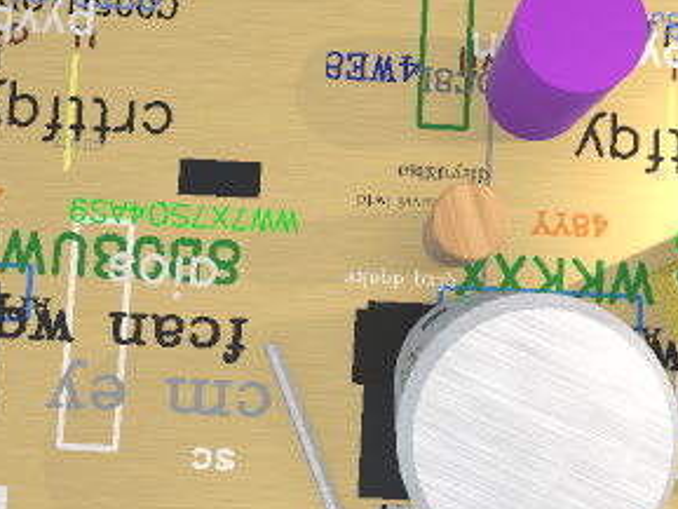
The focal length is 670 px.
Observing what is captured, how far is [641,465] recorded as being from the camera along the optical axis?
0.528 ft

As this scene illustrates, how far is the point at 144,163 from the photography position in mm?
290

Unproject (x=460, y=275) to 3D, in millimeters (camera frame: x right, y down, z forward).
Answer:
(52, 9, 276)

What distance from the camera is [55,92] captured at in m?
0.295

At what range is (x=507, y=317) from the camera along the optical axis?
0.544 ft

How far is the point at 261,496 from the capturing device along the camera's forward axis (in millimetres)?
278

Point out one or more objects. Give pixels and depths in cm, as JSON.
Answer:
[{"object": "can", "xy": [533, 432], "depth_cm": 16.4}, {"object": "hex key", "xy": [317, 465], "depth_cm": 27.1}, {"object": "cylinder", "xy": [465, 226], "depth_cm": 21.5}]

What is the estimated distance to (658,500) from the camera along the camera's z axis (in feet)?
0.525

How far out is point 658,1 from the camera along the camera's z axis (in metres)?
0.276

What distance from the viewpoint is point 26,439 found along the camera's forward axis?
0.942 ft
